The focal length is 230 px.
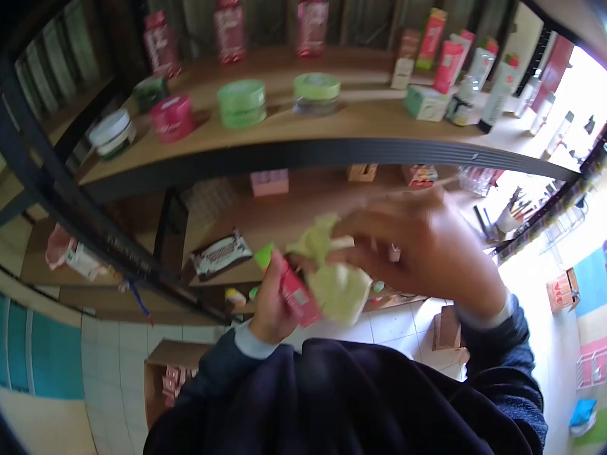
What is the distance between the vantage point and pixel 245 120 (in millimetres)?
227

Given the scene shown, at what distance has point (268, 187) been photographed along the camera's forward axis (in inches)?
27.01

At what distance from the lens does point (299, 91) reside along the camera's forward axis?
0.751ft

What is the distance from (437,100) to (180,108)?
31.0cm

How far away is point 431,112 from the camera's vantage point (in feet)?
0.815

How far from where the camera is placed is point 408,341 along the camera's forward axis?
4.020 ft

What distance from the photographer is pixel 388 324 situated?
129.9cm

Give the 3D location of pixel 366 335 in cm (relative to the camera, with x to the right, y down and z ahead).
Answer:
(36.6, 62.8, 122.4)

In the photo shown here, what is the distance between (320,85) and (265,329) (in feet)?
0.960

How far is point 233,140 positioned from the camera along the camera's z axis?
0.741 ft

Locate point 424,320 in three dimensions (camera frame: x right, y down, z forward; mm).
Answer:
(791, 607, 1298)

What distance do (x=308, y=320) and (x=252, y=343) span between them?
0.083 m

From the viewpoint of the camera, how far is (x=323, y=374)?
0.231 metres

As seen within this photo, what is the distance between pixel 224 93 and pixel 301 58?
0.264 metres

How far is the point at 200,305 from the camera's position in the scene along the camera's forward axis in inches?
35.52

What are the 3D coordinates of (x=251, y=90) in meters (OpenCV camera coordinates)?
(-0.057, -0.148, 0.216)
